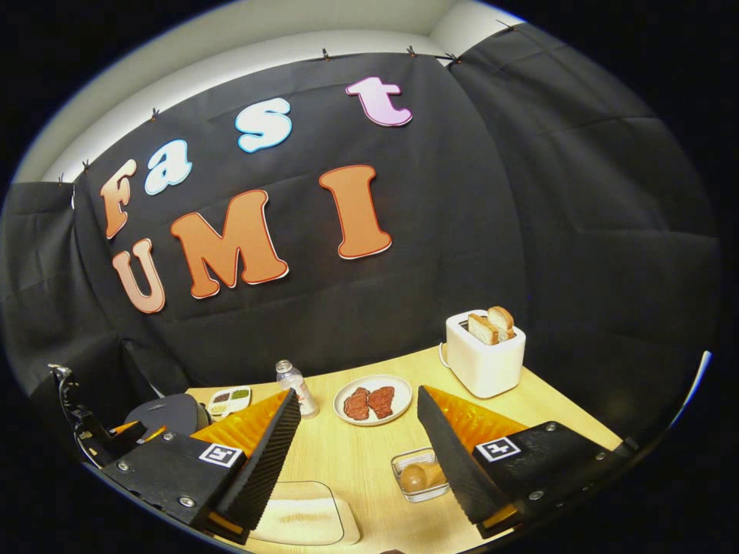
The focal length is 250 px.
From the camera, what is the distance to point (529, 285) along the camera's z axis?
2.438 ft

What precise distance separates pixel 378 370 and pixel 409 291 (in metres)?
0.286

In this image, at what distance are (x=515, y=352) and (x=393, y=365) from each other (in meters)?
0.380

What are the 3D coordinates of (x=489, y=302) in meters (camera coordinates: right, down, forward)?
(0.417, 0.099, 0.786)

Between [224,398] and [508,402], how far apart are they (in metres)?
0.791

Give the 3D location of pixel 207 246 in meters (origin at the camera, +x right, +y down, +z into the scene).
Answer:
(-0.483, -0.107, 0.624)

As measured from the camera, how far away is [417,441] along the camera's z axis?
365 mm

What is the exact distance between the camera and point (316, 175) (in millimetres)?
642

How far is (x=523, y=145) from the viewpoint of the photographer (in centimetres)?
57.2

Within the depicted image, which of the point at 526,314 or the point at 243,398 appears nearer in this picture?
the point at 243,398

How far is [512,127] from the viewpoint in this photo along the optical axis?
573 millimetres

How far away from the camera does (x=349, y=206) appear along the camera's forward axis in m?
0.674

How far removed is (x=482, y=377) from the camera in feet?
1.352

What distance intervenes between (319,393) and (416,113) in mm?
1022

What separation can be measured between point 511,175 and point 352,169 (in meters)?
0.533

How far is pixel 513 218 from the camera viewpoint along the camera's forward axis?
737mm

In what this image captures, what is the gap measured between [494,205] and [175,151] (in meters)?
1.109

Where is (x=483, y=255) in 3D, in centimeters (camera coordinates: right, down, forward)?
(37.5, -8.2, 74.9)

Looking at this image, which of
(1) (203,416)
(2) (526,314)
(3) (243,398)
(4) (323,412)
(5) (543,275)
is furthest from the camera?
(2) (526,314)

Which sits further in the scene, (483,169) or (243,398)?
(483,169)

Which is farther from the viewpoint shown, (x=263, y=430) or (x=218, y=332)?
(x=218, y=332)

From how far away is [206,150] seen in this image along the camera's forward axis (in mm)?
565

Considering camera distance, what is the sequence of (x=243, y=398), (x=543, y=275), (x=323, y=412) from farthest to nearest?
(x=543, y=275), (x=243, y=398), (x=323, y=412)
